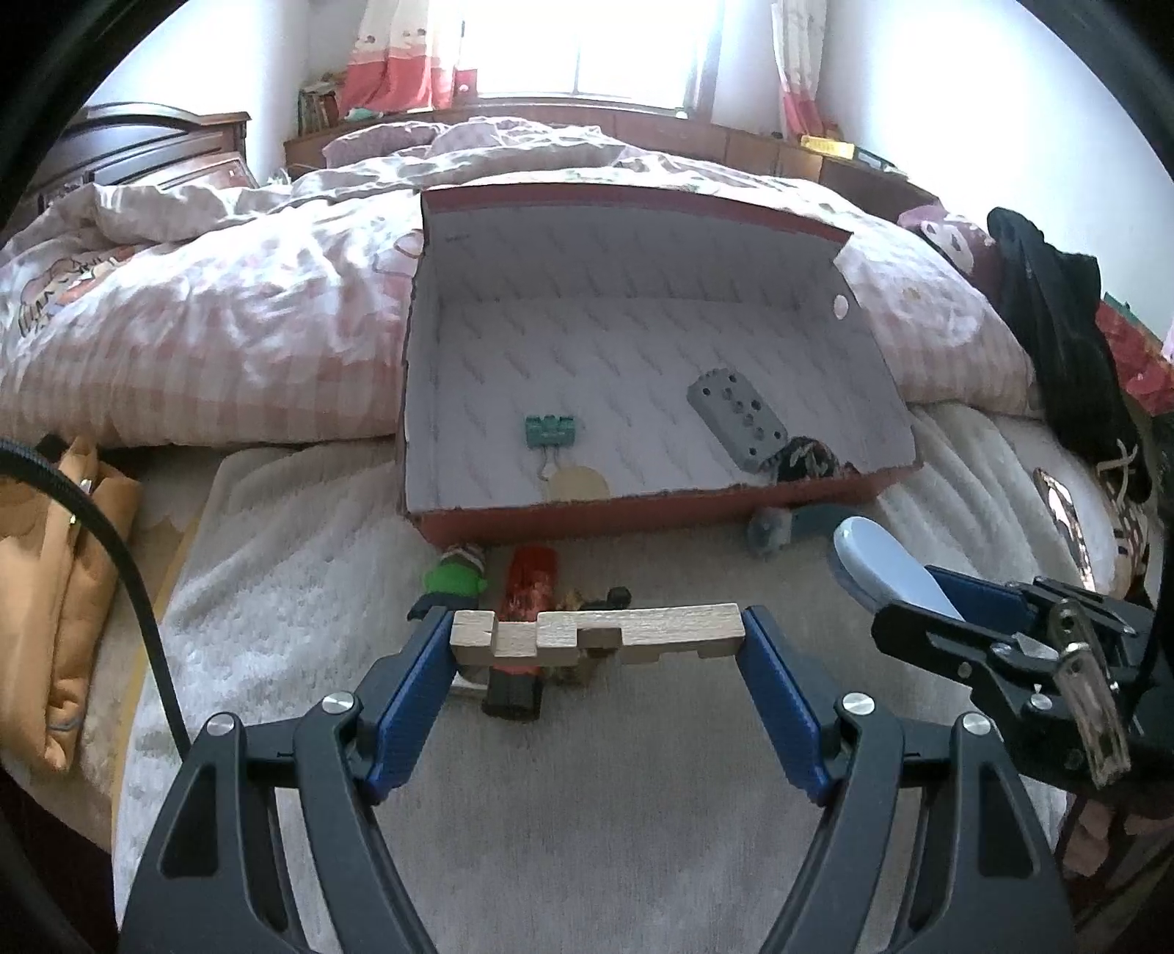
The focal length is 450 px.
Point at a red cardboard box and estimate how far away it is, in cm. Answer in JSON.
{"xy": [661, 514], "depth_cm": 20.1}
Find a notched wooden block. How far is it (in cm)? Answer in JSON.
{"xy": [596, 632], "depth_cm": 10.8}
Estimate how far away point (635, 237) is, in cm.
24.0
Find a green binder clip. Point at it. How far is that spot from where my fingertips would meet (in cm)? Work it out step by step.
Where the fingertips would meet: pixel (596, 609), depth ≈ 13.1 cm
Green binder clip: pixel (547, 433), depth ≈ 23.2 cm
Forward = object depth - fingertip depth = 23.2 - 13.1 = 10.1 cm
Right of the fingertips ≈ -2.6 cm
Down from the fingertips ≈ -6.5 cm
Total distance = √(forward² + right² + down²) = √(10.1² + (-2.6)² + (-6.5)²) = 12.3 cm
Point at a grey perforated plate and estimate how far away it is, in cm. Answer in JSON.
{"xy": [737, 418], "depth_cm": 25.5}
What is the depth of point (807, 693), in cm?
7.6
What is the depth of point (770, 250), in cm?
25.4
